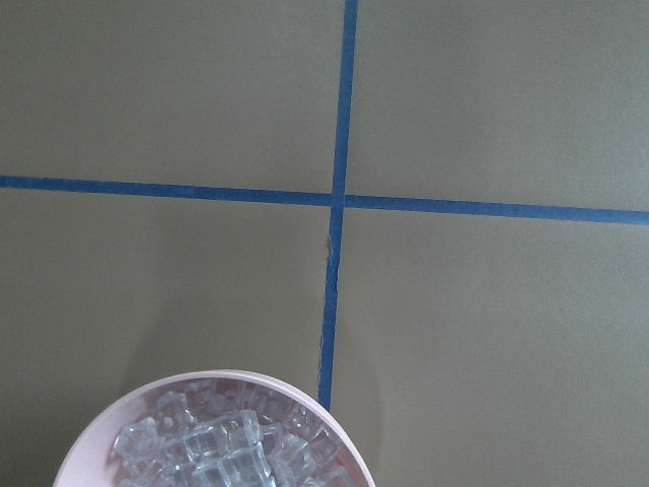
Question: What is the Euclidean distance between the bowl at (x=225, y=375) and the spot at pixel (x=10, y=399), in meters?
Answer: ~0.231 m

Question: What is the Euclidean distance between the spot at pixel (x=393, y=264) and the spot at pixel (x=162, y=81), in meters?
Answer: ~0.240 m

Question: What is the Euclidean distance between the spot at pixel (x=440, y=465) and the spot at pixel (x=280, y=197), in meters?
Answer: ~0.244 m

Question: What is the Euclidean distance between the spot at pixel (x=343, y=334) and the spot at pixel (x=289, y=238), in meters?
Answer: ~0.087 m

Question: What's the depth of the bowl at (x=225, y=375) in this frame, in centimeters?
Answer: ~27.5 cm

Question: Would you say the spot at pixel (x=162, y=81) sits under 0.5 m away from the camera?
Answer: yes

